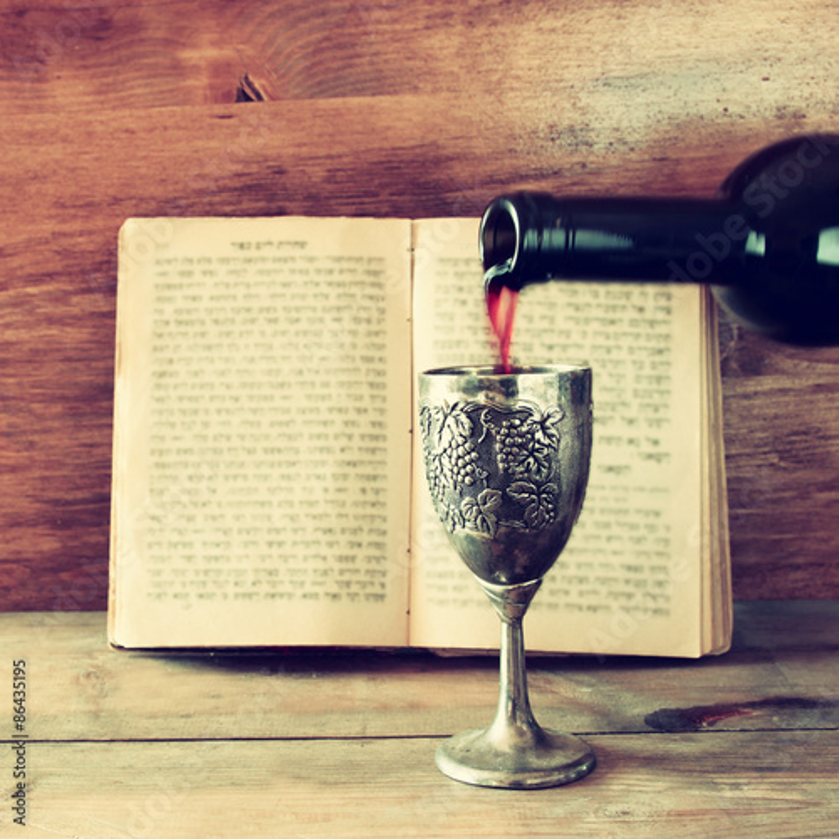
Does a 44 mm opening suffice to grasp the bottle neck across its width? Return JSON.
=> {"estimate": true}
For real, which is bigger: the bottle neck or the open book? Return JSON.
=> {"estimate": "open book"}
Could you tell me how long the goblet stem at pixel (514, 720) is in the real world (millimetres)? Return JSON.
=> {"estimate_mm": 67}
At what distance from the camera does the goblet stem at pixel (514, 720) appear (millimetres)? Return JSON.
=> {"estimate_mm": 506}
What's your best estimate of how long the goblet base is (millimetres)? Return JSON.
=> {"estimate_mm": 52}
